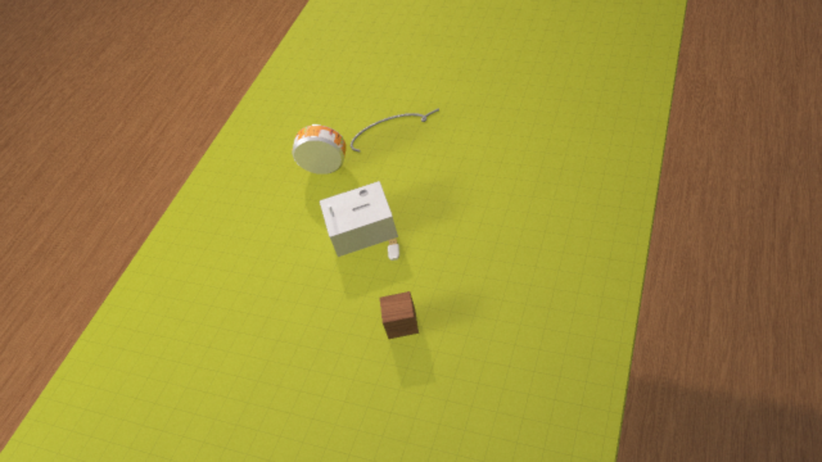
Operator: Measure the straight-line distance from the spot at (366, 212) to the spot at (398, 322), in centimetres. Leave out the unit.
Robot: 20
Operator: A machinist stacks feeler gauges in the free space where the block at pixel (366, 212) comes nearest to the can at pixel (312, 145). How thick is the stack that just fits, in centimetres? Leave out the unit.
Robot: 9
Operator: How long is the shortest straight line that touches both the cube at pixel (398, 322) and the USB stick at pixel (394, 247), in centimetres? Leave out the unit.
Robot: 9
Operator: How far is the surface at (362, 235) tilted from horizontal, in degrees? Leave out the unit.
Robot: 90
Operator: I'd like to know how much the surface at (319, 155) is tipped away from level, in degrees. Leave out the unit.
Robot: 90
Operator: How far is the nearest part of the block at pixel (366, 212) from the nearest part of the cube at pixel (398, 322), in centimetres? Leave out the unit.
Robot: 13
